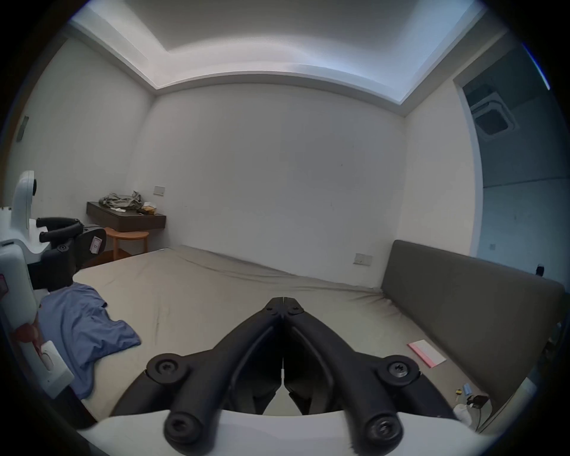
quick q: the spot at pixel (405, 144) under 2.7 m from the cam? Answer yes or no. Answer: Yes.
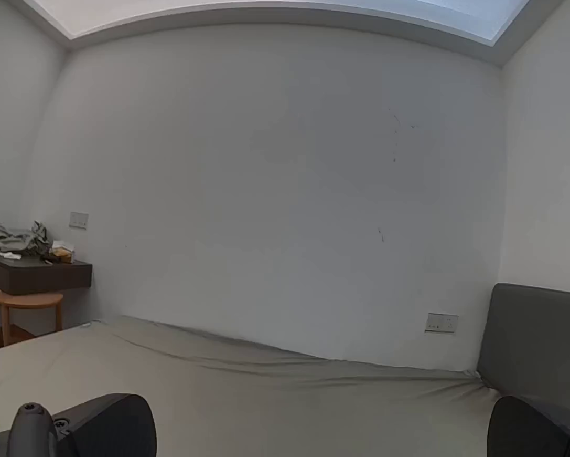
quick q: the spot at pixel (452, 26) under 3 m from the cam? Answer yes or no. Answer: Yes.
